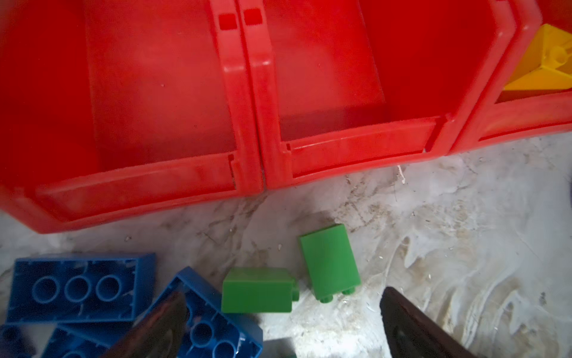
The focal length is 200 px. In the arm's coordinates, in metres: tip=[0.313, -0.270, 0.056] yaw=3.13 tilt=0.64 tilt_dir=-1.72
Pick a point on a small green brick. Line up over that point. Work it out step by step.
Small green brick: pixel (258, 289)
Where the gripper would land: (277, 293)
Error right in the image: about -0.011 m
Error up in the image: about 0.002 m
Image right, in the arm's axes = (cos(yaw), sin(yaw)) = (cos(3.13), sin(3.13)) = (-1.000, 0.012)
Image up, in the arm's axes = (-sin(yaw), cos(yaw)) = (-0.012, -1.000)
Move = error right * image right + error up * image up = -0.011 * (-1.000, 0.012) + 0.002 * (-0.012, -1.000) = (0.011, -0.002) m
New position = tip + move = (0.313, -0.270) + (0.011, -0.002) = (0.324, -0.272) m
Distance to move = sqrt(0.011^2 + (-0.002)^2) = 0.011 m
Lined up already (within 0.02 m)? 0.011 < 0.02, so yes
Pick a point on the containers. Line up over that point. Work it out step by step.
Containers: pixel (247, 173)
Where the gripper would land: (277, 293)
Error right in the image: about -0.018 m
Error up in the image: about 0.060 m
Image right, in the arm's axes = (cos(yaw), sin(yaw)) = (cos(3.13), sin(3.13)) = (-1.000, 0.012)
Image up, in the arm's axes = (-sin(yaw), cos(yaw)) = (-0.012, -1.000)
Move = error right * image right + error up * image up = -0.018 * (-1.000, 0.012) + 0.060 * (-0.012, -1.000) = (0.017, -0.060) m
New position = tip + move = (0.313, -0.270) + (0.017, -0.060) = (0.330, -0.330) m
Distance to move = sqrt(0.017^2 + (-0.060)^2) = 0.062 m
Lined up already (within 0.02 m)? 0.062 >= 0.02, so no
